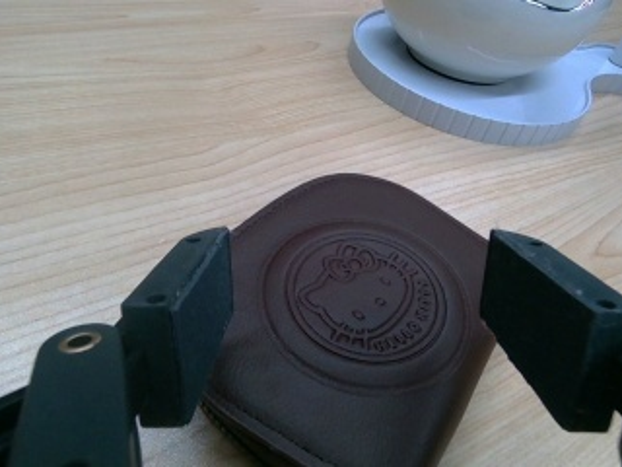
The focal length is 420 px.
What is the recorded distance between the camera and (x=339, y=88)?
26.5 centimetres

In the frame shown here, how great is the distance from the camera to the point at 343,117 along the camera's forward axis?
24.3cm

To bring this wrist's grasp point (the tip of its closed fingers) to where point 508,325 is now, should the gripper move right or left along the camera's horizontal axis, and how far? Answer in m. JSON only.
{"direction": "right", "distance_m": 0.031}

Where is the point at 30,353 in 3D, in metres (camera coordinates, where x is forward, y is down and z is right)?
(0.129, 0.037, -0.086)

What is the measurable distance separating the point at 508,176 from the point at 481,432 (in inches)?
5.73

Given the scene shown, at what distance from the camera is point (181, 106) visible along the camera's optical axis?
22.6 cm

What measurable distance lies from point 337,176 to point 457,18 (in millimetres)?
130

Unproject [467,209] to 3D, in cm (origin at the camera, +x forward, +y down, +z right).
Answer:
(20.6, -1.2, 7.7)

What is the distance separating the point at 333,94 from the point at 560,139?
0.15m

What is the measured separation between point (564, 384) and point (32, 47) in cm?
29.6

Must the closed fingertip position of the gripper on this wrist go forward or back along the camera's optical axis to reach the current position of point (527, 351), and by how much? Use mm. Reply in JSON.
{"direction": "back", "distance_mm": 30}

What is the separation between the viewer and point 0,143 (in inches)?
7.38

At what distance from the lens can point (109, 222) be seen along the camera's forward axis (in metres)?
0.17

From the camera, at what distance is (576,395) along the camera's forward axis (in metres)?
0.07

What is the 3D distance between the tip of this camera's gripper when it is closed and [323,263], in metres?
0.02

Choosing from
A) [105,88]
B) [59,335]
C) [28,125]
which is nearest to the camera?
[59,335]

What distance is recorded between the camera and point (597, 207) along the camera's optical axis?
22.3cm

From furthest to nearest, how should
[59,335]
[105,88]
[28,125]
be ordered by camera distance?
[105,88] > [28,125] > [59,335]

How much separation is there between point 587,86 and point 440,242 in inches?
9.18

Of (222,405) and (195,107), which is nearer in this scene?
(222,405)

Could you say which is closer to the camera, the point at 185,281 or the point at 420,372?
the point at 185,281

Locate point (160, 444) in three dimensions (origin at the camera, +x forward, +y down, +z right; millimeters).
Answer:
(118, 59, -42)

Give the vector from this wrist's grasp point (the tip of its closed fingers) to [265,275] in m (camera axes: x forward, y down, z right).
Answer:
(0.015, 0.005, -0.025)

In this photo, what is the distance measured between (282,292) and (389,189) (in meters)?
0.07

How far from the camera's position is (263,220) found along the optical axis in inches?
5.66

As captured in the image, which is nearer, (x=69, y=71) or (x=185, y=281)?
(x=185, y=281)

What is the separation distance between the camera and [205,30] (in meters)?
0.29
